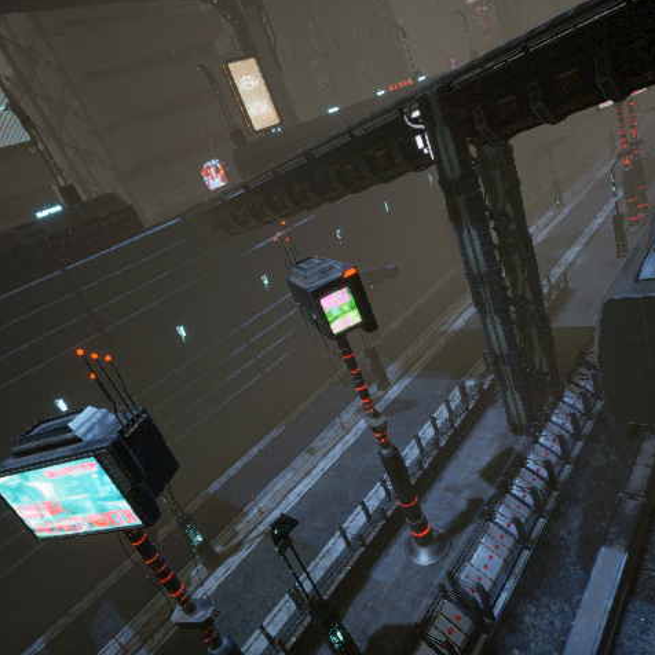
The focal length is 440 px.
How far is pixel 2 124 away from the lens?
24716 mm

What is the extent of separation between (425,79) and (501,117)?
95.2 feet

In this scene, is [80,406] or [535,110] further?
[80,406]

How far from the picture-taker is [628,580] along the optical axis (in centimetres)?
1148

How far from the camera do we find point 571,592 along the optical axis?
11708mm

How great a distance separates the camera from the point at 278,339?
24794 mm

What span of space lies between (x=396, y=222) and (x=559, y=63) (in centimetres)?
2192

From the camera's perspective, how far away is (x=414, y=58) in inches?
3113

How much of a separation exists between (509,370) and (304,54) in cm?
3605

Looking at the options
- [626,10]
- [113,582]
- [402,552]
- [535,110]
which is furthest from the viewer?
[113,582]

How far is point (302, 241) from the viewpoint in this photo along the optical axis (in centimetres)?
2624

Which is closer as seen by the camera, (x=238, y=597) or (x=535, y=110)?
(x=535, y=110)

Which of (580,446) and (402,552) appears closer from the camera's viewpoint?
(402,552)

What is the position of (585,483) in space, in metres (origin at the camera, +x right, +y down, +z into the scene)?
(8.27, 5.07, 14.26)

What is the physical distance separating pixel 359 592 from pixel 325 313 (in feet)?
29.6

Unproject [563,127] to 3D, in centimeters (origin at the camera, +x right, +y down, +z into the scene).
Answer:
(2712, -2288, 5411)

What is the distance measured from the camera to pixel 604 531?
12377 millimetres

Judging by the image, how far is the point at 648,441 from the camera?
14.7 metres

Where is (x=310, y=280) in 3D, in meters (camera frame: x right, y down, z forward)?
(-0.40, -1.01, 9.82)

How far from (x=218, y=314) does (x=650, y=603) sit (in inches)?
757

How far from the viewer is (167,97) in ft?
105

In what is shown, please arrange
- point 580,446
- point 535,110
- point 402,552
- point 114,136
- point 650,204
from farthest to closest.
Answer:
point 650,204 > point 114,136 > point 580,446 > point 402,552 > point 535,110

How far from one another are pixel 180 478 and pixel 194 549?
5179 mm
